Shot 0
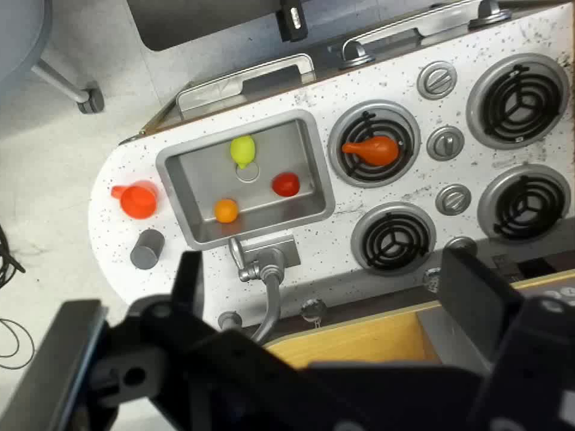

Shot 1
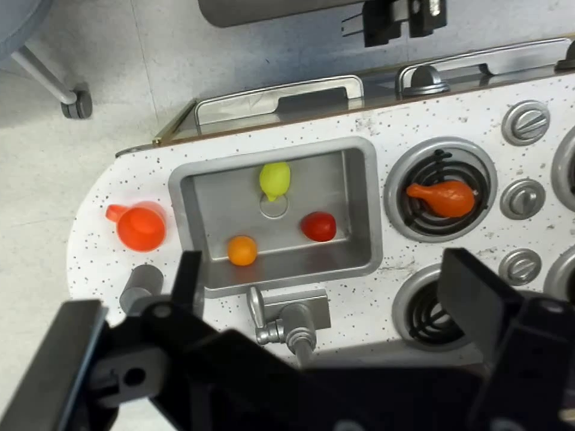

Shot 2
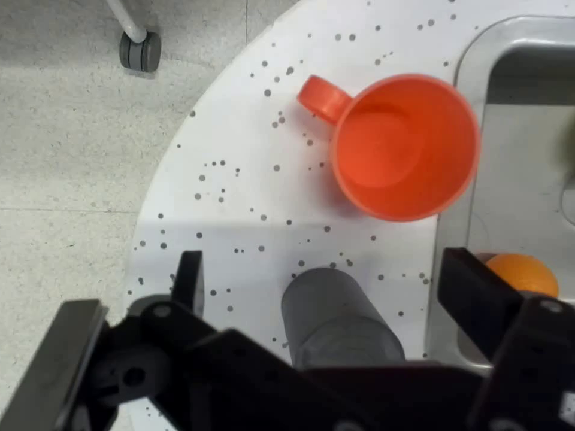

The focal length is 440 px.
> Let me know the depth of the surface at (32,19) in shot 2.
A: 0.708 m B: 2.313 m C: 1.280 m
A
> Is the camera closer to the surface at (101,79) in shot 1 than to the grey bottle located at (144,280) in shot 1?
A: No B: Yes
A
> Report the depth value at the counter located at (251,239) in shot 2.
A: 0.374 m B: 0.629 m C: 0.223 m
C
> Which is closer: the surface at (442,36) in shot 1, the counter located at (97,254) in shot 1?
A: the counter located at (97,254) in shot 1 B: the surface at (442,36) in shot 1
A
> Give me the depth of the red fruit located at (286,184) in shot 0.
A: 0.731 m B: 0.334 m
A
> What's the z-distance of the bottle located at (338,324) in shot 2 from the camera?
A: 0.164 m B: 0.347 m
A
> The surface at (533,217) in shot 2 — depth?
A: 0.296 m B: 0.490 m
A
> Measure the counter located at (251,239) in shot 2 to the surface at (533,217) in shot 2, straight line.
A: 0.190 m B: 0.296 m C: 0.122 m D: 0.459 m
A
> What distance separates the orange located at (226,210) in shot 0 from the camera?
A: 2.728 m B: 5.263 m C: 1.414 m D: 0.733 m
D
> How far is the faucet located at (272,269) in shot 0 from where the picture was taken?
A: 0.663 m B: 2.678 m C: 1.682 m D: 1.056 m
A
